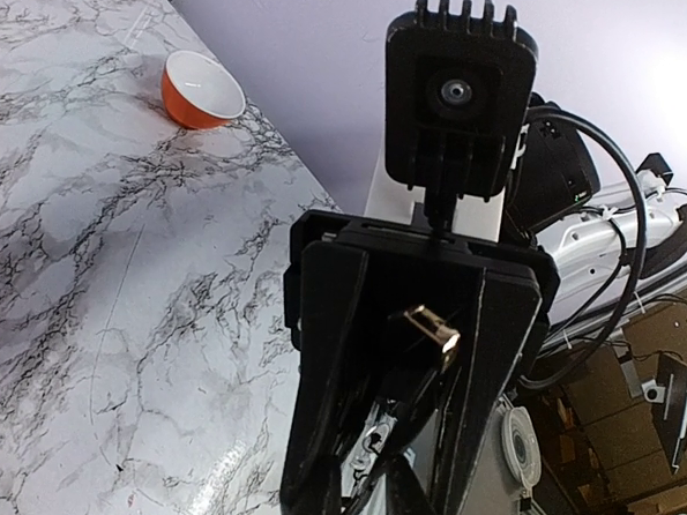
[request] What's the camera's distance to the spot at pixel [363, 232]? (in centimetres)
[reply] 13.8 cm
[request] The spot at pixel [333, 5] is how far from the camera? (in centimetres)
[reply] 55.0 cm
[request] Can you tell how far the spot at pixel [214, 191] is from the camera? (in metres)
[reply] 0.430 m
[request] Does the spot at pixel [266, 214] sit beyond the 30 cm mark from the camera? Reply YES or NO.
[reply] YES
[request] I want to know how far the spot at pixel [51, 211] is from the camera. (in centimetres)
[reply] 26.1 cm
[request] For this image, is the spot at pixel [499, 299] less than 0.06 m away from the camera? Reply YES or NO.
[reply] NO
